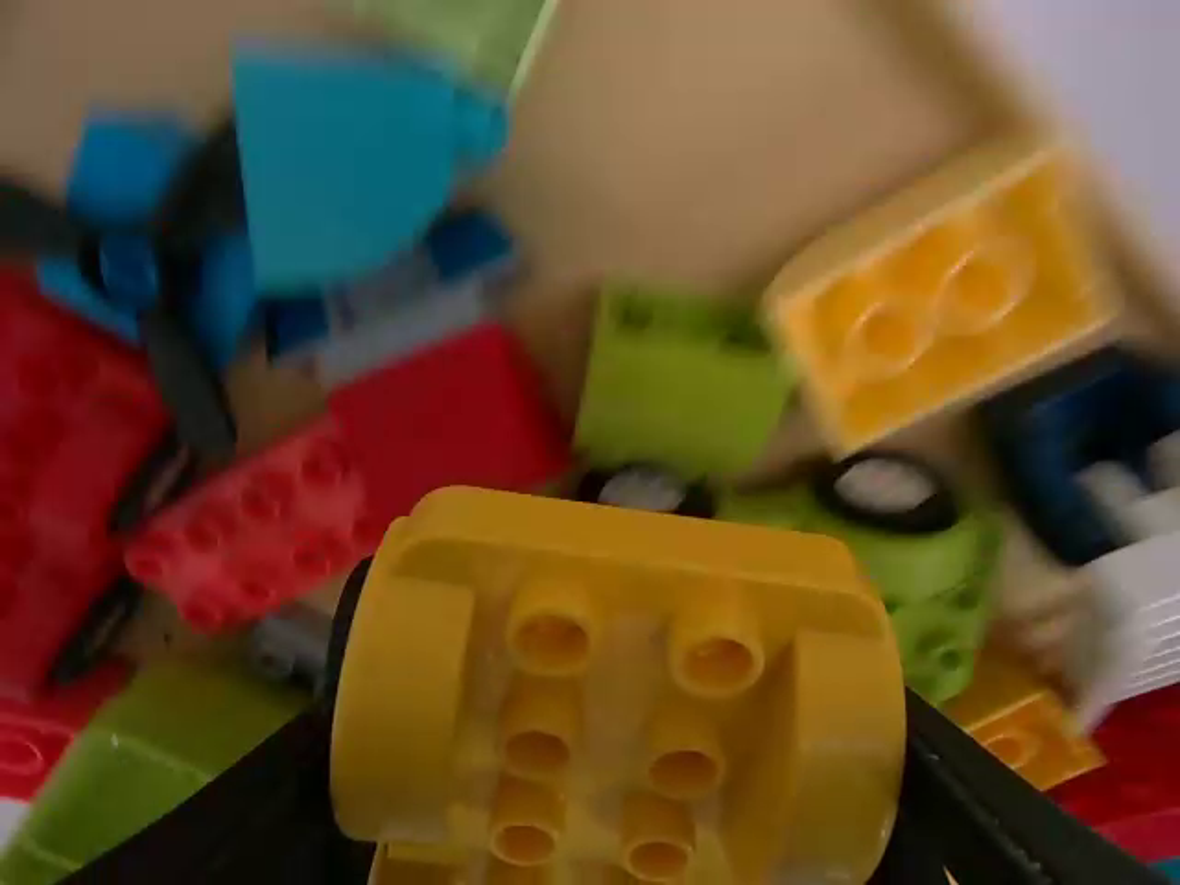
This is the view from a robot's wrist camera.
Q1. If the image were wrongly displayed as its mirror image, which way would one look from the red block seen at (281, 524) to find the yellow block seen at (592, 692), right or left?
A1. Left

Q2. With x counting up from the image's left edge, would assigning the yellow block seen at (592, 692)'s x to the red block seen at (281, 524) by mistake give an x that is too large or too small?
A2. Too large

Q3. If you index the photo as a matrix with rows counted from the top, does the yellow block seen at (592, 692) sit in an earlier row than the lime green block seen at (686, 391)?
A3. No

